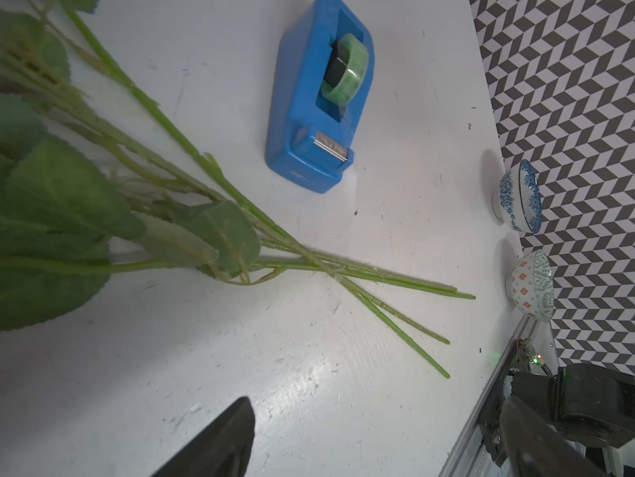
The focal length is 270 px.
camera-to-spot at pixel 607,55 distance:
0.369 m
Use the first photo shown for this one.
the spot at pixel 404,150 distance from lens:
0.293 m
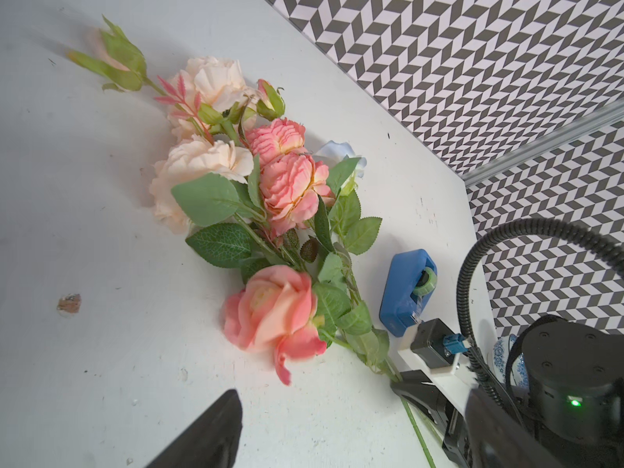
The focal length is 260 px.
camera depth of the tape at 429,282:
0.347 m
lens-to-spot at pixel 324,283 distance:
0.213 m
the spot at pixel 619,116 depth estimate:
0.567 m
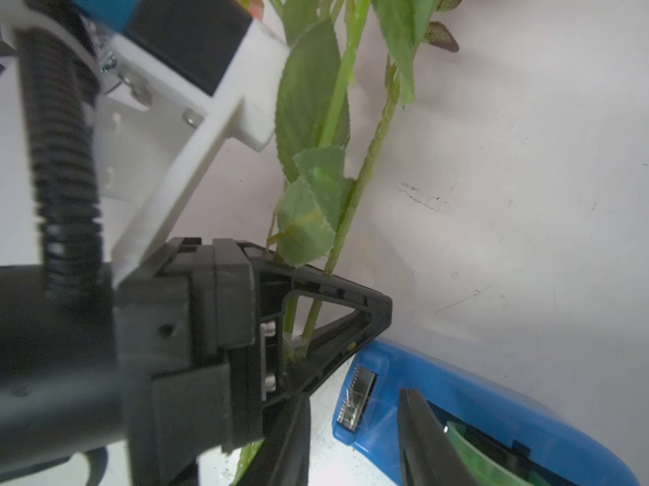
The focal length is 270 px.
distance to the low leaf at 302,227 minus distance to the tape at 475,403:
-0.022 m
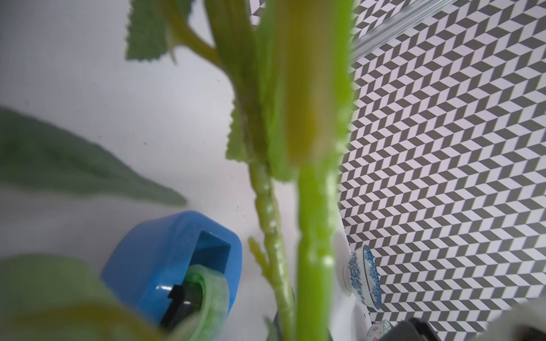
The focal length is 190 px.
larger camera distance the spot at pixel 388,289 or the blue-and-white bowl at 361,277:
the spot at pixel 388,289
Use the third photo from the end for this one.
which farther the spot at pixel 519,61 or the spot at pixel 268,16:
the spot at pixel 519,61
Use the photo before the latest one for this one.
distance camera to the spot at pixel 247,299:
0.074 m
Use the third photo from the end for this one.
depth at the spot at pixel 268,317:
0.186 m
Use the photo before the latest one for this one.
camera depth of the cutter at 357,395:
0.136 m
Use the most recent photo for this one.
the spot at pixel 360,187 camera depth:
0.590 m
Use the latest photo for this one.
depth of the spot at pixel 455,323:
0.501 m
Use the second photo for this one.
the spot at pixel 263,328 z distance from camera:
0.187 m
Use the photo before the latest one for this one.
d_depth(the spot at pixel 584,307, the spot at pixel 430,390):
0.024 m
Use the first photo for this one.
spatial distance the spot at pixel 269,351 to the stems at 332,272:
0.070 m
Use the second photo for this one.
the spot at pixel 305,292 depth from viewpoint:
0.196 m
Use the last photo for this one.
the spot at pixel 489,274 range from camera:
0.456 m
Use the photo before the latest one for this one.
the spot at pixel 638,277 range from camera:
0.151 m
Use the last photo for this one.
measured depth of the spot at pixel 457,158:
0.469 m
